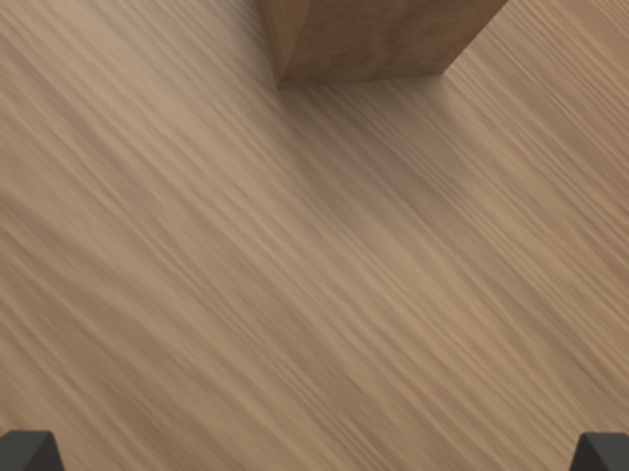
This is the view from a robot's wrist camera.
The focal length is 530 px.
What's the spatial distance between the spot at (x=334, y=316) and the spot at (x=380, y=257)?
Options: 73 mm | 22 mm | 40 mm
22 mm
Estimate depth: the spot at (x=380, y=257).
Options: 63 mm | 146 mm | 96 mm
146 mm
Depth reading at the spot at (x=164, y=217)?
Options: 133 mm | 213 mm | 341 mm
133 mm
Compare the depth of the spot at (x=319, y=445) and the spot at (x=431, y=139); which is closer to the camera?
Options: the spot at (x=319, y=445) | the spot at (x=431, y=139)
the spot at (x=319, y=445)
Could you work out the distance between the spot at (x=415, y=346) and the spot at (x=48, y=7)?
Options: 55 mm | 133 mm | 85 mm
133 mm
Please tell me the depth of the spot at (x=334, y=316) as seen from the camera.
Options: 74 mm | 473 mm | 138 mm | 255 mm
138 mm
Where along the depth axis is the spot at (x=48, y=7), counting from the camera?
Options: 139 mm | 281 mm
139 mm
